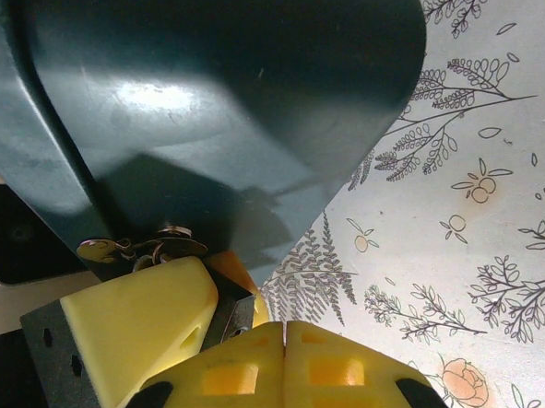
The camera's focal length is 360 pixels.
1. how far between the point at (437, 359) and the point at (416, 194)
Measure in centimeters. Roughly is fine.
approx 6 centimeters
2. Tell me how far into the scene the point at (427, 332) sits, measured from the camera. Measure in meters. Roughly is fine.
About 0.14 meters.
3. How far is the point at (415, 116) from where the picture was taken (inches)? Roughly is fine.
Its depth is about 5 inches.
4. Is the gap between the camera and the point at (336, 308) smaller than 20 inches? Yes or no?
Yes.
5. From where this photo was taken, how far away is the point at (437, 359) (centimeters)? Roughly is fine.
About 13 centimeters.
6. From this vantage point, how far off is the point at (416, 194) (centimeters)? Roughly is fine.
It's about 13 centimeters away.
